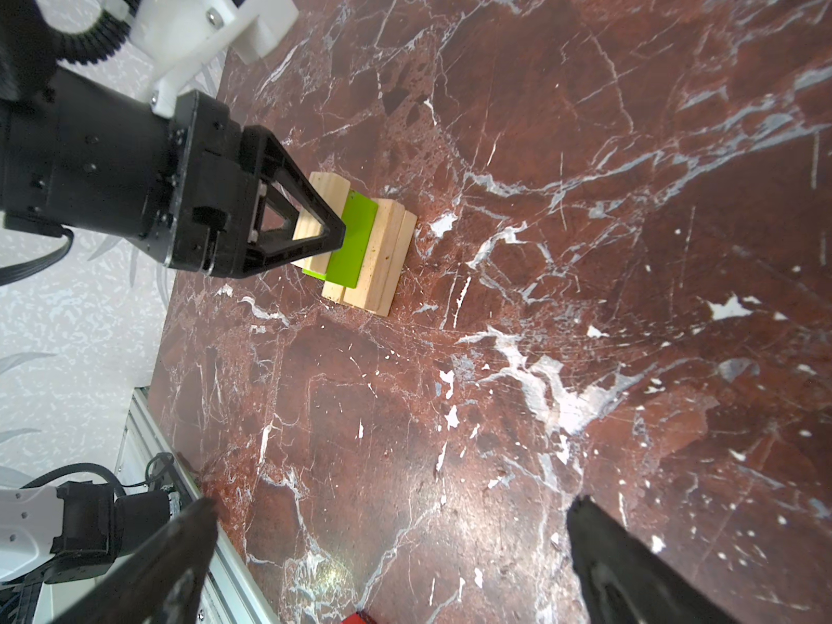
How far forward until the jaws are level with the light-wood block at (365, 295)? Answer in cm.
The light-wood block at (365, 295) is 16.8 cm ahead.
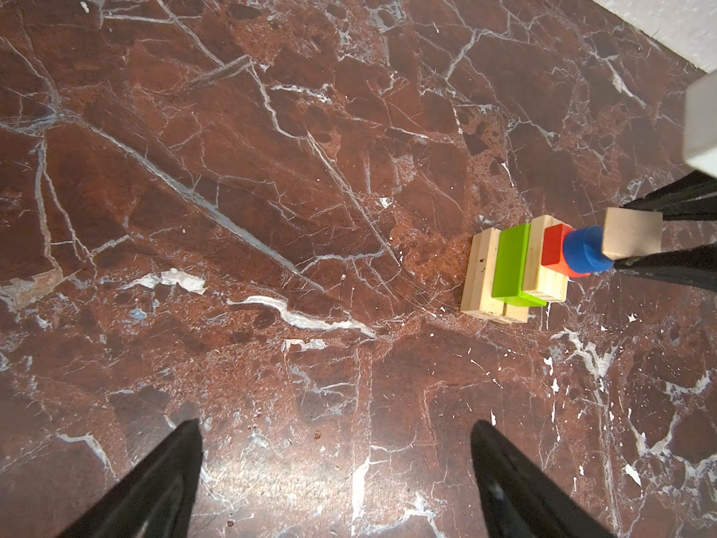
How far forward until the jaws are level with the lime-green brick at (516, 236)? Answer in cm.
The lime-green brick at (516, 236) is 18.3 cm ahead.
